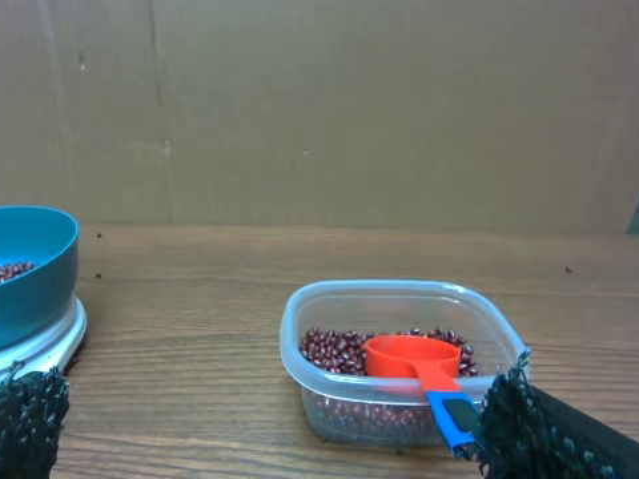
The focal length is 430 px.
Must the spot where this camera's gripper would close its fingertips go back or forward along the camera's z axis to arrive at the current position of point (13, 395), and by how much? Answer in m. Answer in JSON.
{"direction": "back", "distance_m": 0.022}

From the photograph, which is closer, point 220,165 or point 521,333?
point 521,333

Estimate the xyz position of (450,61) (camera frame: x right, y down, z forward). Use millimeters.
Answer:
(160, -220, 548)

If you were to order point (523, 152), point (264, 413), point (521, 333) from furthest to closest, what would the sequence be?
point (523, 152) > point (521, 333) > point (264, 413)

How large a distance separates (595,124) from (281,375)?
0.526 m

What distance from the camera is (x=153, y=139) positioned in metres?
0.568

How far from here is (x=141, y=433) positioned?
295mm

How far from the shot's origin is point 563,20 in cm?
53.6

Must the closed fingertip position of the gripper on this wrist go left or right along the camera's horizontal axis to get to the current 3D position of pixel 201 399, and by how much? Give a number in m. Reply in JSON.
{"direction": "left", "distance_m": 0.082}

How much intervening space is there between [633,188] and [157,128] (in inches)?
25.90

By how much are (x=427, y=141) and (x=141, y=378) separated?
453mm

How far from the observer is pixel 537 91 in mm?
570

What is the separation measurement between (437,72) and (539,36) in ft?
0.406

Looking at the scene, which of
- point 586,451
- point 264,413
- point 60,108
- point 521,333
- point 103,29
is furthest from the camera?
point 60,108

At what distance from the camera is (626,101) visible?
0.583 m

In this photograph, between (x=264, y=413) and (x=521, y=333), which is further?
(x=521, y=333)

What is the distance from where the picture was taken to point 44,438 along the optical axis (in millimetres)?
82

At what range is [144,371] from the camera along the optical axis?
13.71 inches

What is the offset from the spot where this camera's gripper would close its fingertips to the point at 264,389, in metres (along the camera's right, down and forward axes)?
(-0.035, 0.085, 0.247)

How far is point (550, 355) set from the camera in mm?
402

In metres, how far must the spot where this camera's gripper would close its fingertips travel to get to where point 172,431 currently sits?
0.247

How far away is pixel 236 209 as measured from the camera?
619mm

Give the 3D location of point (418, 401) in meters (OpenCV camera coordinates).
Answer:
(0.056, 0.093, 0.255)

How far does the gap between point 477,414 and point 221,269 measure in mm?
355

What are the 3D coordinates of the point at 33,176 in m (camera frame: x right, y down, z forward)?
(-0.410, -0.091, 0.580)

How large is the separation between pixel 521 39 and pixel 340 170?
0.878 feet
